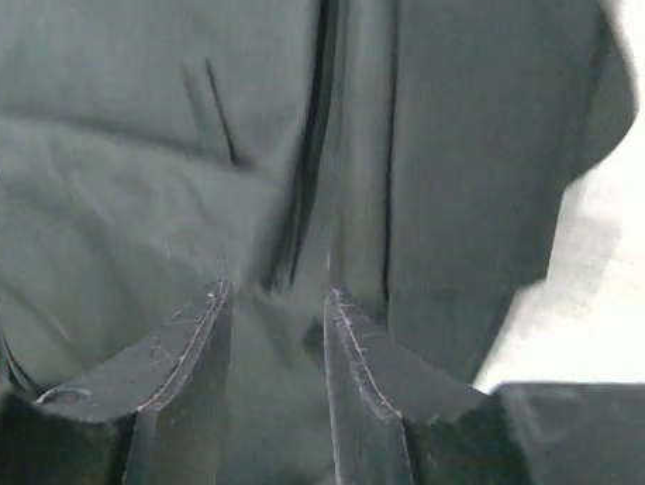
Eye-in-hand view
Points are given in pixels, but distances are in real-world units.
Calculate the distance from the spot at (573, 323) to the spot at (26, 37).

Just about 11.3 inches.

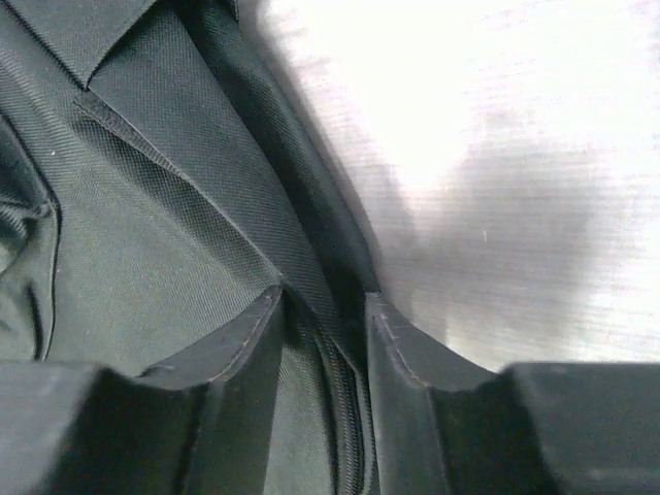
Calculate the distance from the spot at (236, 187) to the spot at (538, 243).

Just about 3.8 inches.

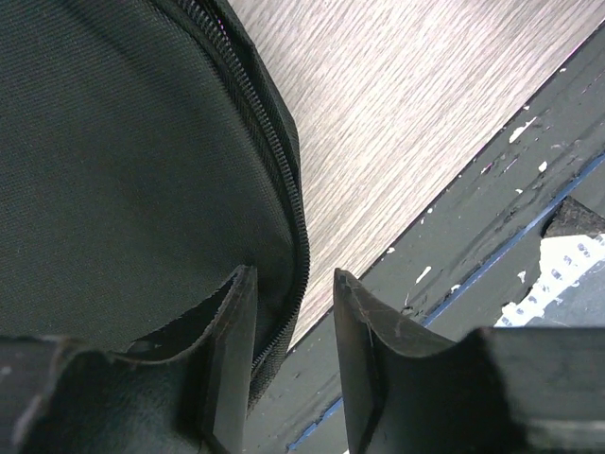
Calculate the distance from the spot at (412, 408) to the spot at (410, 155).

Just about 6.0 inches.

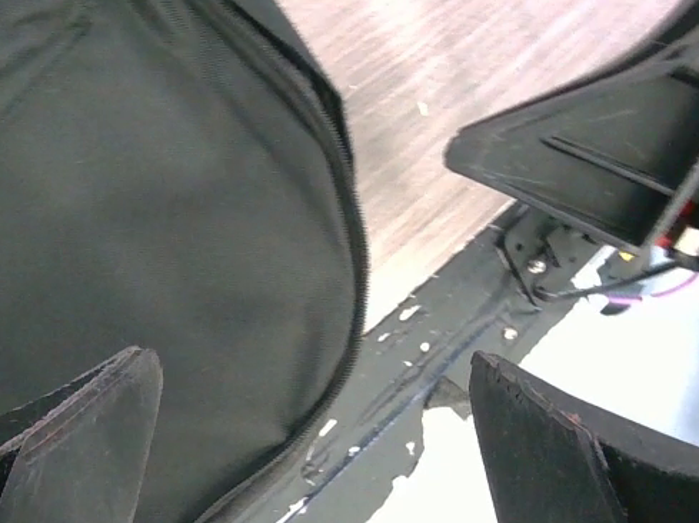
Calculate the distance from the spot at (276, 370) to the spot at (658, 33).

Just about 8.2 inches.

